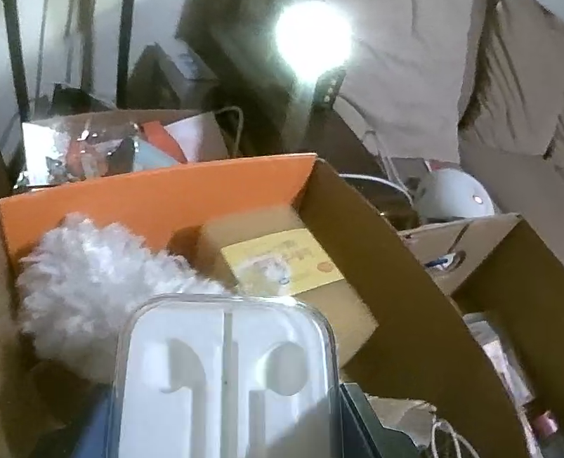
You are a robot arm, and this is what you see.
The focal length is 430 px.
Q: Give the depth of the orange cardboard box at column 157, row 188 relative to the camera. Answer in cm. No need to be exact. Format: JSON
A: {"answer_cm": 28}
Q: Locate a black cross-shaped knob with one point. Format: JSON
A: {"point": null}
Q: How far is the white duster at column 87, row 293 from where the picture was taken? Answer in cm. No need to be exact. Format: JSON
A: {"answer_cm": 19}
Q: Find the yellow-labelled carton. Give the pixel, then the depth in cm. Format: JSON
A: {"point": [284, 265], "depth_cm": 29}
